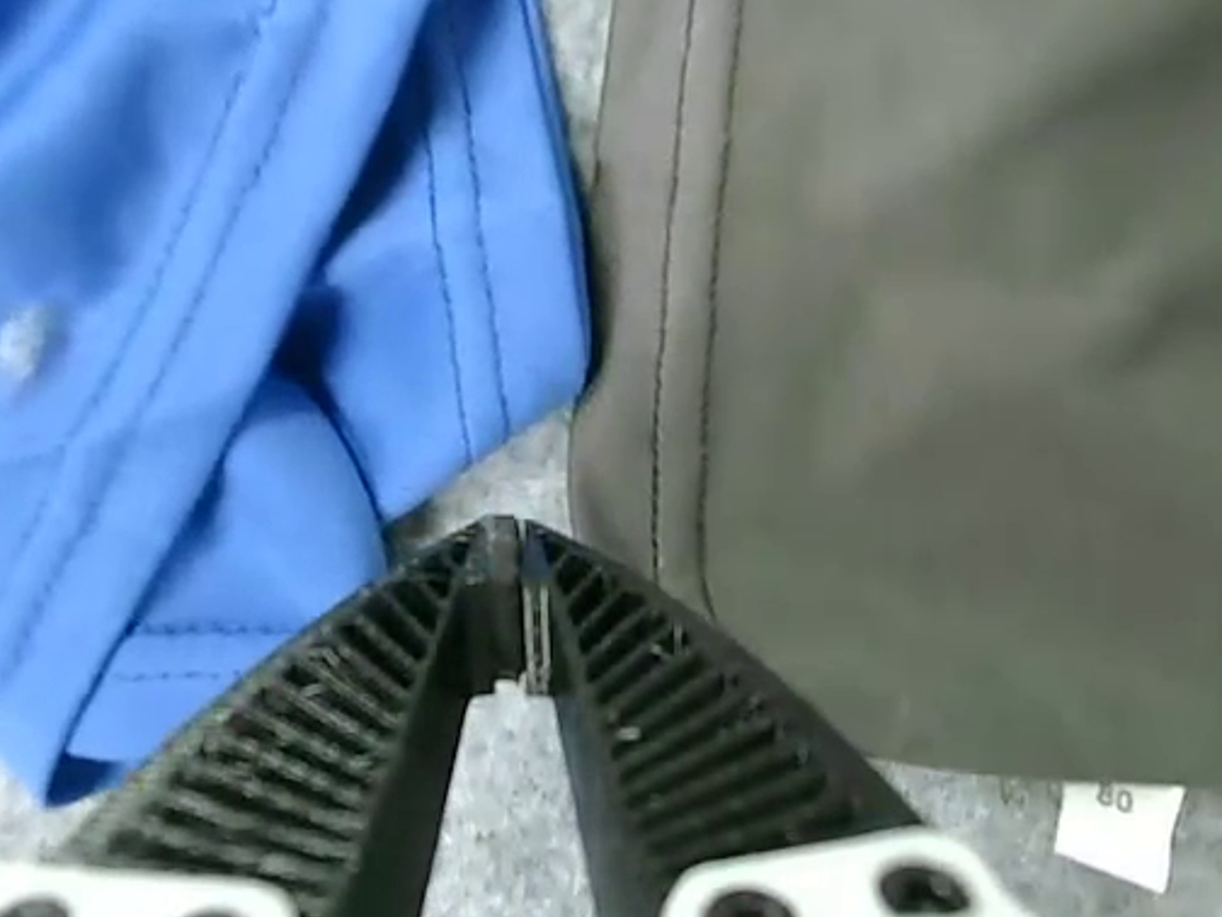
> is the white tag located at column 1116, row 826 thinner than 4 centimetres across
Yes.
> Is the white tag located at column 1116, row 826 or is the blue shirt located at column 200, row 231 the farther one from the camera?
white tag
